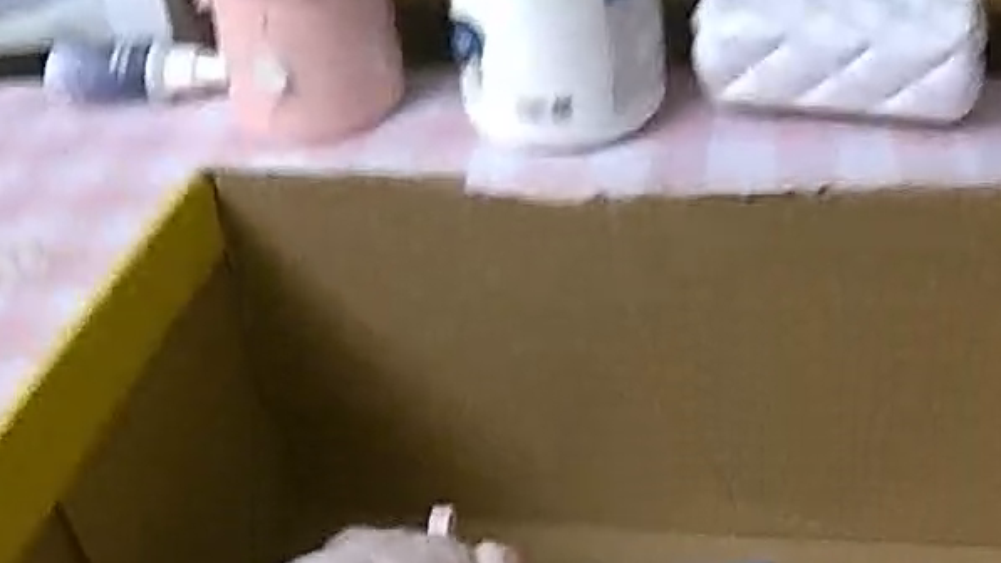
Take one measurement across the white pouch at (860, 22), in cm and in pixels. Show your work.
Real span ≈ 12.5 cm
Endpoints: (695, 10), (984, 31)
Span in pixels = sqrt((984 - 695)^2 + (31 - 10)^2) = 290 px
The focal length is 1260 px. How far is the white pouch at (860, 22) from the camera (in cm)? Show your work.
Depth = focal length * real span / span in pixels = 1260 * 12.5 / 290 = 54.3 cm
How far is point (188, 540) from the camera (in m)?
0.298
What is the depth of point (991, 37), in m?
0.609
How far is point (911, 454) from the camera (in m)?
0.323
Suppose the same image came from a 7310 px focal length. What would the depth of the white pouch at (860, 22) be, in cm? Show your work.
Depth = focal length * real span / span in pixels = 7310 * 12.5 / 290 = 315.1 cm
